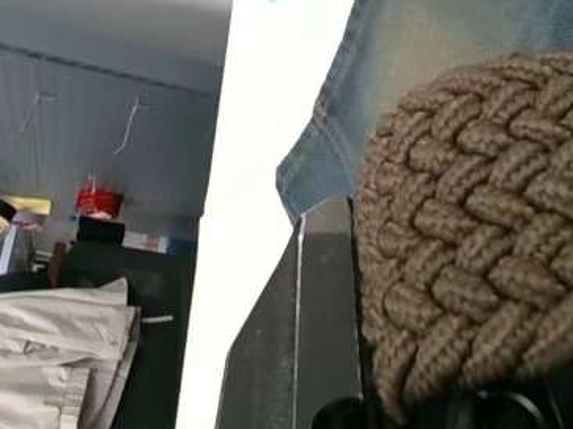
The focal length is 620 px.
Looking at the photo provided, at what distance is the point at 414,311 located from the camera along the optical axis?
0.060 m

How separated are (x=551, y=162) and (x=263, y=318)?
0.035 m

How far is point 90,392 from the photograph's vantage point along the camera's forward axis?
126.5 centimetres

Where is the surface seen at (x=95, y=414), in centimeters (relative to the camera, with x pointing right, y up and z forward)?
(-36.4, -37.9, 124.9)

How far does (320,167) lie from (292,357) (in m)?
0.341

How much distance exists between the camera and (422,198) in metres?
0.064

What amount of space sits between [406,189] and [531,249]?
0.015 meters

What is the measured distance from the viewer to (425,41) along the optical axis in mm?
295

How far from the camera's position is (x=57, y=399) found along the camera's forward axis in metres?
1.240

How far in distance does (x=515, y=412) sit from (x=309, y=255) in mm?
28

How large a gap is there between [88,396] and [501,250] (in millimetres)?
1314

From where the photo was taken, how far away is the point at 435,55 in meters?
0.285

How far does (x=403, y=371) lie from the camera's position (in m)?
0.060

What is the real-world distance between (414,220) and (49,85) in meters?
1.028

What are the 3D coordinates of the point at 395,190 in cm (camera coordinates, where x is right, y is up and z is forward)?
(1.2, 0.3, 6.7)

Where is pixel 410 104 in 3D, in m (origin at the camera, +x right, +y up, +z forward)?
(0.014, 0.013, 0.070)

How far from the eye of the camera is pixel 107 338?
1.309 meters

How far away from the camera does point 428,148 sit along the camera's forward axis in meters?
0.065
